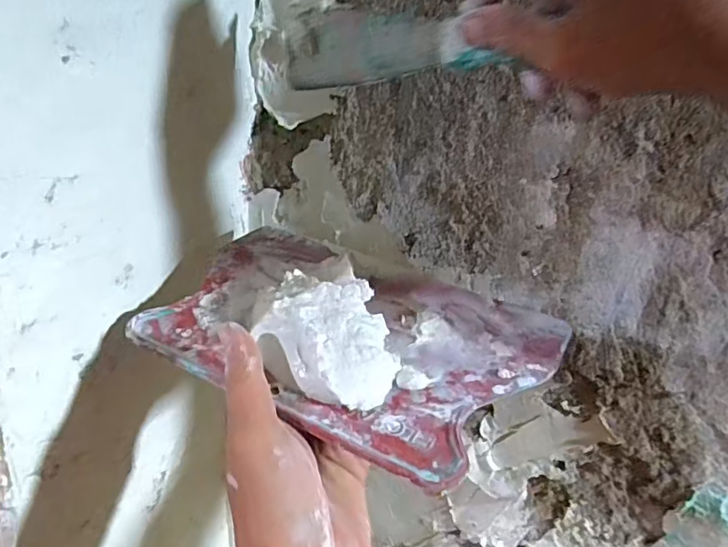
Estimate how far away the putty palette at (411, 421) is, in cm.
29.7
